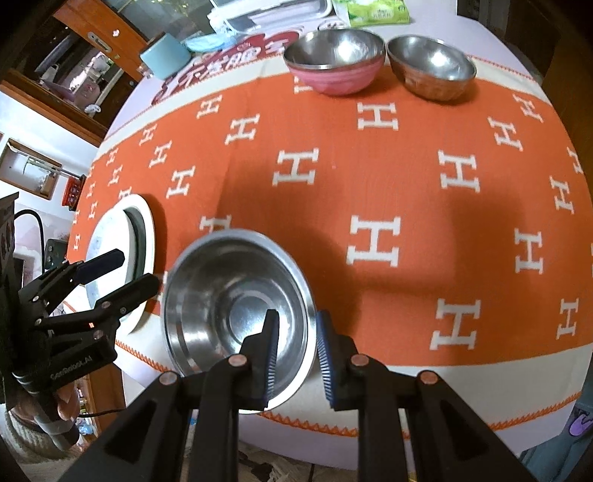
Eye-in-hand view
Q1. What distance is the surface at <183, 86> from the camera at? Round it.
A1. Around 39 cm.

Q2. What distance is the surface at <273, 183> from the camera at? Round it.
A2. Around 24 cm.

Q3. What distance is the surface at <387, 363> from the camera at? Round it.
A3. Around 16 cm.

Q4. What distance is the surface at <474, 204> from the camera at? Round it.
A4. Around 17 cm.

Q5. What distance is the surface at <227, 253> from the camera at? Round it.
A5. Around 19 cm.

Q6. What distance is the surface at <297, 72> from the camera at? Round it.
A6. Around 21 cm.

